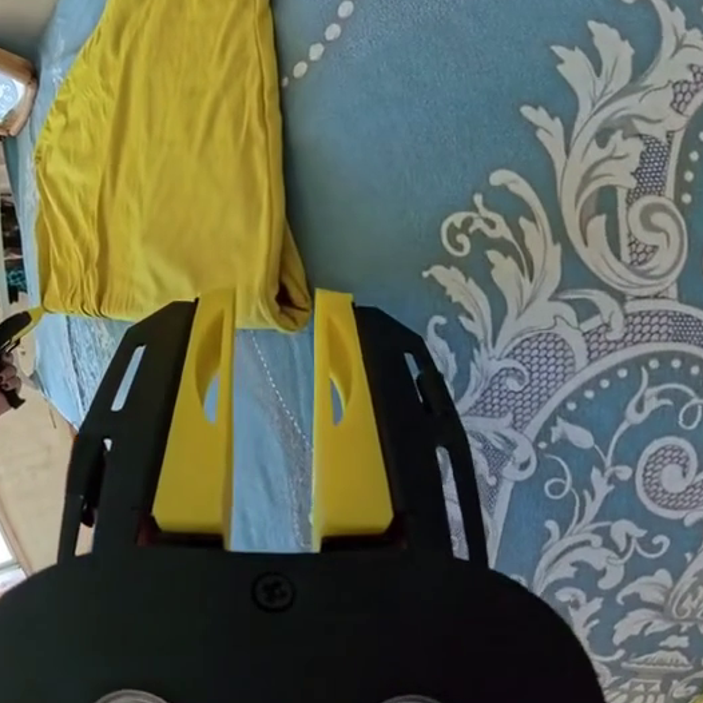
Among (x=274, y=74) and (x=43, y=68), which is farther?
(x=43, y=68)

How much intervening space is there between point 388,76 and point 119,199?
34.7 cm

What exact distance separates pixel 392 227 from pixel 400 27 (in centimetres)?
10.6

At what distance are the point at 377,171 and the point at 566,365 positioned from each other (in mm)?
128

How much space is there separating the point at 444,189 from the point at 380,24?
9.8 cm

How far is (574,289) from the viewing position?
5.53 inches

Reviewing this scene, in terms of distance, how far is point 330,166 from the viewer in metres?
0.194

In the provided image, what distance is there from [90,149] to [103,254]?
6.54 inches

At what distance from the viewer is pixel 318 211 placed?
0.678 ft

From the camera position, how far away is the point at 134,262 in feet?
1.105

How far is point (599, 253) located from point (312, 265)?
0.153 meters

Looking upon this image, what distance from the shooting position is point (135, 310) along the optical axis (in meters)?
0.358

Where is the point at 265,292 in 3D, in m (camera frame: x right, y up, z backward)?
(-0.050, 0.034, -0.211)

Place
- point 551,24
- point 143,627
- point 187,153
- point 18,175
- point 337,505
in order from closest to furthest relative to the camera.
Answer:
point 143,627
point 337,505
point 551,24
point 187,153
point 18,175

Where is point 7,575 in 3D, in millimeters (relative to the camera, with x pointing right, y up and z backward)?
(-3394, -2571, -2435)

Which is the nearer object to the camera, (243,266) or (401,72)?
(401,72)

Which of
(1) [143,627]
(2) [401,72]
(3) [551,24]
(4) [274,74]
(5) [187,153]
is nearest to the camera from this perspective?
(1) [143,627]

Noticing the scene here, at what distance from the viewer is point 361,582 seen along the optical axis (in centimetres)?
5.2

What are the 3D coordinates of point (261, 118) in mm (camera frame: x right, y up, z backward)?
(-52, 147, -201)

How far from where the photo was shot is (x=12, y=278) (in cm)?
186.2

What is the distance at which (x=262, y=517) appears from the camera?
30.7cm

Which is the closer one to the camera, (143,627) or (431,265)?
(143,627)

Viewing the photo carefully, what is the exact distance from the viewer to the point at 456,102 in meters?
0.144
